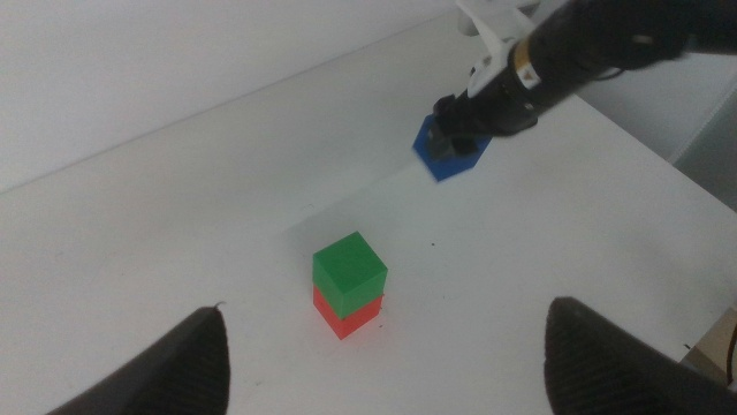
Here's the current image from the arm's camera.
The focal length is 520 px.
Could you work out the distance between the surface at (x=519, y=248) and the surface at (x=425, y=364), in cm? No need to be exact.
19
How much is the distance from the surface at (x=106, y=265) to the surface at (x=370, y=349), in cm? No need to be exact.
30
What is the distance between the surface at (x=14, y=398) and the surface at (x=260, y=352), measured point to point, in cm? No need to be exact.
23
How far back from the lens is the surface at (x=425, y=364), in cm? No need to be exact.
53
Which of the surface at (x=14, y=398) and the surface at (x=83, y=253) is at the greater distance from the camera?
surface at (x=83, y=253)
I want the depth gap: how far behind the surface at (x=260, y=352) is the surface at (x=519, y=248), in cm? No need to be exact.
10
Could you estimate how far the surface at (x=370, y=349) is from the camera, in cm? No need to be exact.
54
